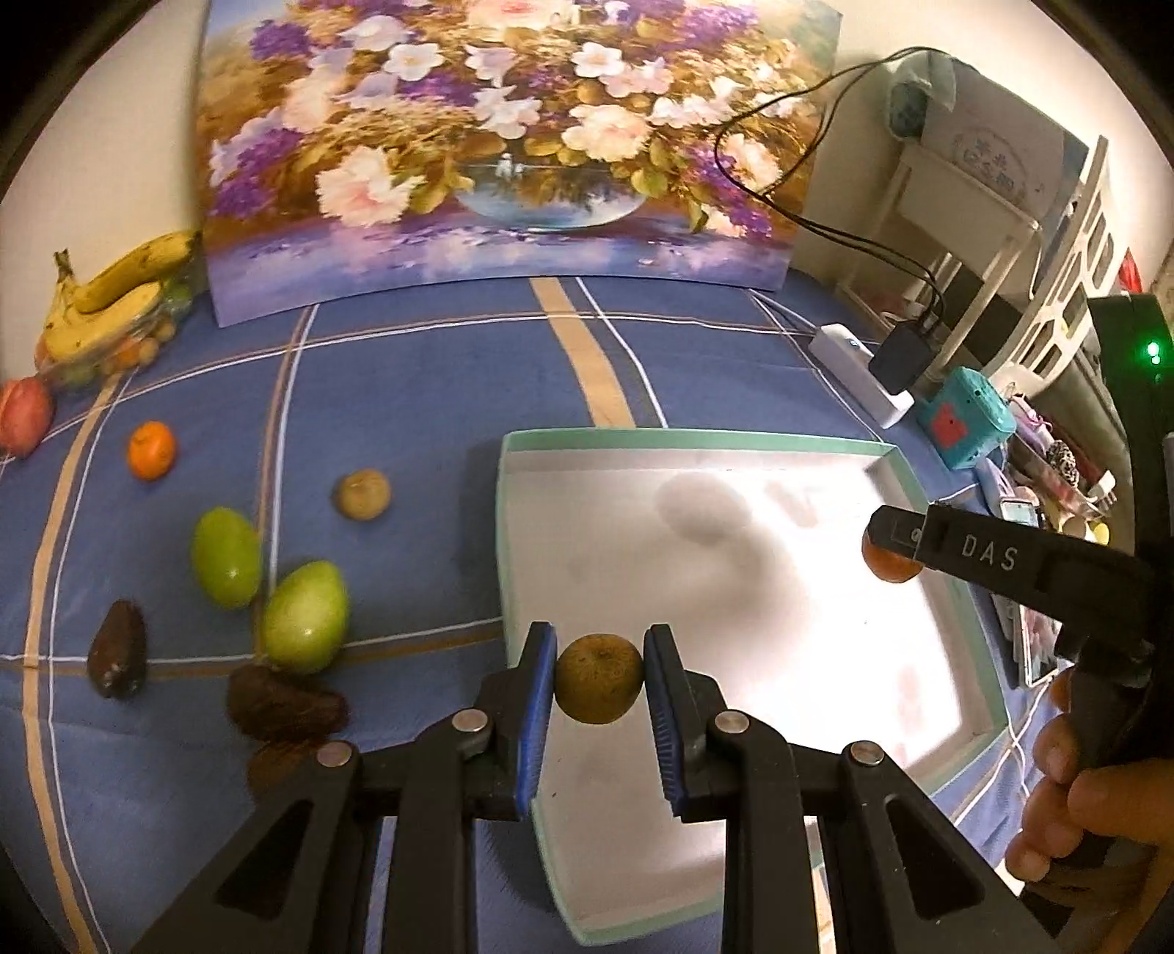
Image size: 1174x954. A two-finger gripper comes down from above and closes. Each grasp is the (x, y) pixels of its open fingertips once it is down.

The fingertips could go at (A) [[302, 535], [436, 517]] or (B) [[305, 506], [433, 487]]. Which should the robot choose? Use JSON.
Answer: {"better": "B", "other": "slips"}

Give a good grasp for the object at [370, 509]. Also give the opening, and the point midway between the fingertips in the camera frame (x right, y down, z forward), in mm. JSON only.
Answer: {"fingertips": [[326, 521], [408, 484]], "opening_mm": 48, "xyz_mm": [-116, -7, 210]}

